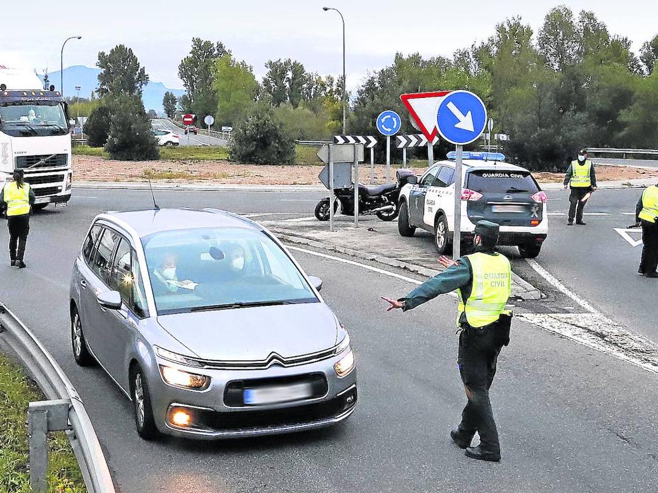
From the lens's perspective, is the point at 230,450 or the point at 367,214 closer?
the point at 230,450

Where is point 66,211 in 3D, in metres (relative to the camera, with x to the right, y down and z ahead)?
(-6.68, -0.89, 24.24)

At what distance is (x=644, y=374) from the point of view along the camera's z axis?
8827mm

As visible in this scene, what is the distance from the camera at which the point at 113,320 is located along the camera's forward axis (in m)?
7.48

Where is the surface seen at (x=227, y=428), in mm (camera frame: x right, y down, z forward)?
(-685, 1226, 6367)

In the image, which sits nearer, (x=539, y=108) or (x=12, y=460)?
(x=12, y=460)

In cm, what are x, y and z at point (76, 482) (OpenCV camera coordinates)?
(-158, 147, 595)

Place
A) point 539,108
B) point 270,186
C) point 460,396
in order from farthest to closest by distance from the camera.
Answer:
1. point 539,108
2. point 270,186
3. point 460,396

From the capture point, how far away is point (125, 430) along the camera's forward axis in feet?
22.9

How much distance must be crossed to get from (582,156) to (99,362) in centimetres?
1681

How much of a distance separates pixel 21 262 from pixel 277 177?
26667mm

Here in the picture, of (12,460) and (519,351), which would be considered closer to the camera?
(12,460)

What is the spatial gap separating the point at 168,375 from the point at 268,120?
4688 cm

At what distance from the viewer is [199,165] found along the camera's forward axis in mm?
48938

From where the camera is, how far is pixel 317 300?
734cm

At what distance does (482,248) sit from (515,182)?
992cm

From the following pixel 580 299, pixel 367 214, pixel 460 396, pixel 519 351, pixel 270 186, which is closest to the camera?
pixel 460 396

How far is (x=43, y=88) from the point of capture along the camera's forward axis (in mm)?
23355

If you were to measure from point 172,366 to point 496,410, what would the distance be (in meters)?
2.72

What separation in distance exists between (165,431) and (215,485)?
719 mm

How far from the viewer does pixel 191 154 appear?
62.2 meters

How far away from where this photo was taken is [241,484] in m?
5.94

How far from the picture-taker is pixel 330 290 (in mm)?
13195
